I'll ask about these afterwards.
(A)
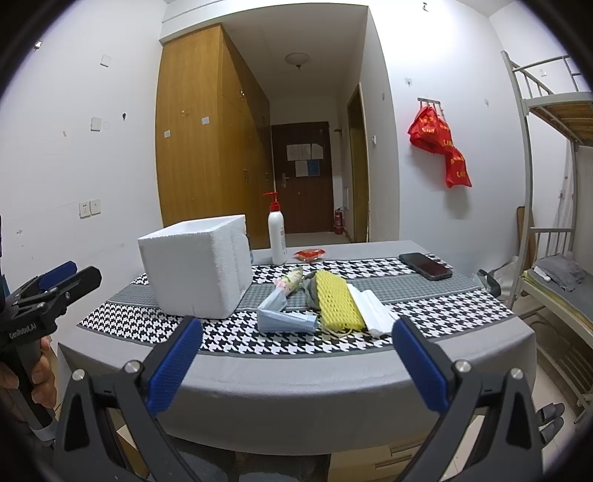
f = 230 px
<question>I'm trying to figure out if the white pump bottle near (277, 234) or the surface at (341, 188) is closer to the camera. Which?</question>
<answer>the white pump bottle near (277, 234)</answer>
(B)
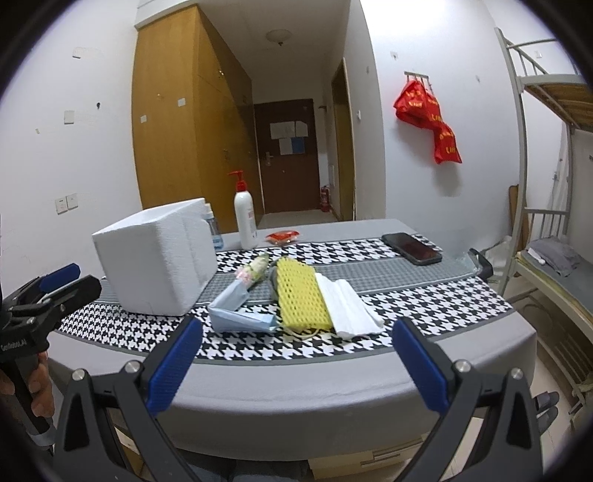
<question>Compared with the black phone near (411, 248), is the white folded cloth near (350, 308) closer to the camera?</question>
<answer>yes</answer>
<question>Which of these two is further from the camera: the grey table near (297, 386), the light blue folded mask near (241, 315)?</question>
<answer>the light blue folded mask</answer>
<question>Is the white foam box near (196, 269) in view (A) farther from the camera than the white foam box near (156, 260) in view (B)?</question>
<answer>yes</answer>
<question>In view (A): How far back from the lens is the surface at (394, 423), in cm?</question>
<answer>approx. 22.5 cm</answer>
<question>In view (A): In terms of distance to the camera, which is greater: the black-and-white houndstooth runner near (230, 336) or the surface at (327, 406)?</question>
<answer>the black-and-white houndstooth runner near (230, 336)</answer>
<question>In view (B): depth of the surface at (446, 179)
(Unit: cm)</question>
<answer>approx. 134.5 cm</answer>
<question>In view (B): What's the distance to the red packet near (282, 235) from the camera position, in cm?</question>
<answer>approx. 58.1 cm</answer>
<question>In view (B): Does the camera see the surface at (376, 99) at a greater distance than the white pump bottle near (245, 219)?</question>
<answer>yes</answer>
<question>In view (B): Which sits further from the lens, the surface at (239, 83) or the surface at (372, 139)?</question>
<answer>the surface at (239, 83)</answer>
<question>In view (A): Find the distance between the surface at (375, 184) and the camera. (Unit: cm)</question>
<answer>approx. 196.2 cm</answer>
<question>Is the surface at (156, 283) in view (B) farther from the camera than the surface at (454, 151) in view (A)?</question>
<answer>no</answer>
